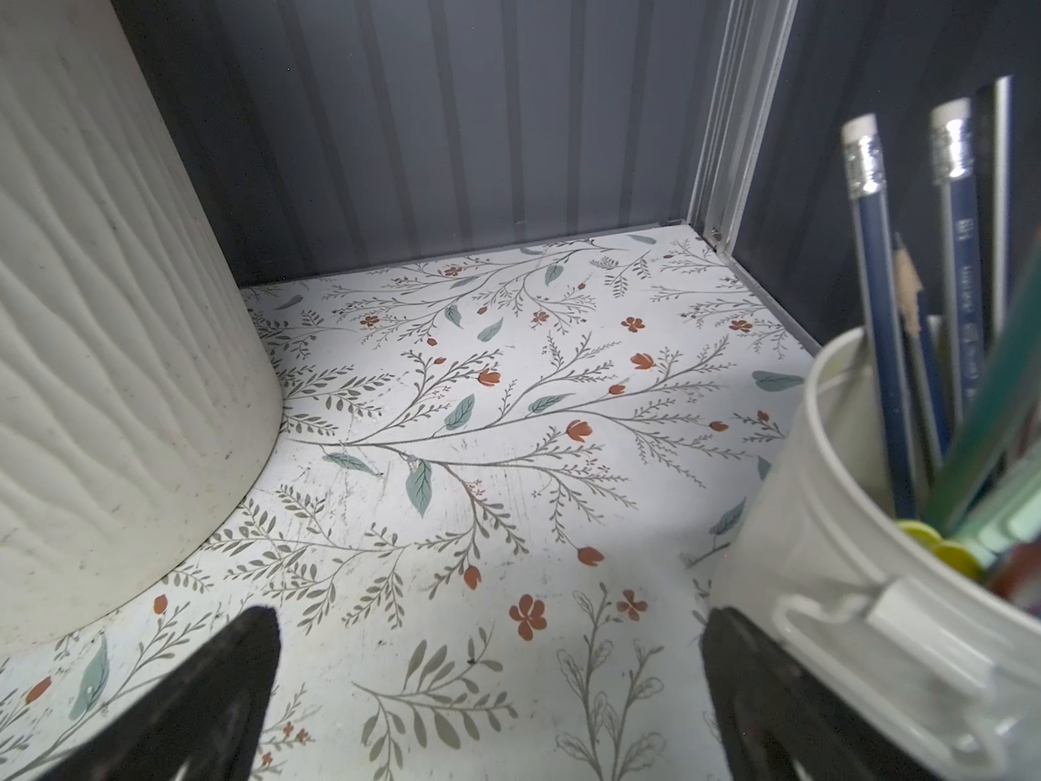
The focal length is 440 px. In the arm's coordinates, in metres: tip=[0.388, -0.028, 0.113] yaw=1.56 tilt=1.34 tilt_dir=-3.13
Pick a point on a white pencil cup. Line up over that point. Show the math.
White pencil cup: pixel (993, 695)
Where the gripper would land: (510, 754)
Error right in the image ≈ 0.099 m
Error up in the image ≈ -0.012 m, ignoring height (the point only appears above the landing spot because of the viewpoint)
Image right, in the arm's axes = (cos(yaw), sin(yaw)) = (cos(1.56), sin(1.56)) = (0.011, 1.000)
Image up, in the arm's axes = (-sin(yaw), cos(yaw)) = (-1.000, 0.011)
Move = error right × image right + error up × image up = 0.099 × (0.011, 1.000) + (-0.012) × (-1.000, 0.011) = (0.013, 0.099) m
New position = tip + move = (0.388, -0.028) + (0.013, 0.099) = (0.401, 0.071) m
Length of the move = √(0.013² + 0.099²) = 0.100 m
Lined up before the move (within 0.02 m)? 0.100 ≥ 0.02, so no
